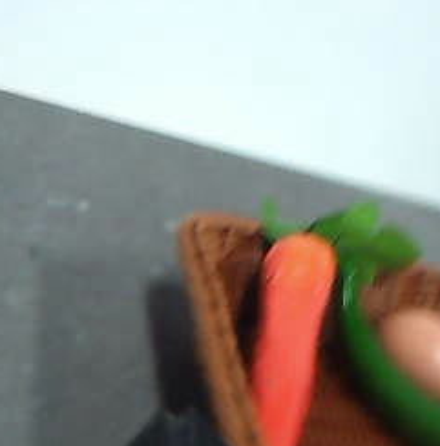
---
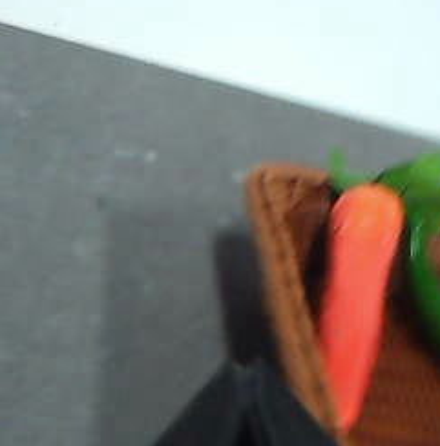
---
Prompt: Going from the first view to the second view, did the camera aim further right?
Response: No.

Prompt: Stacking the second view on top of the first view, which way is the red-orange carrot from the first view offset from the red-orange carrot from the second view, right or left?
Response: Left.

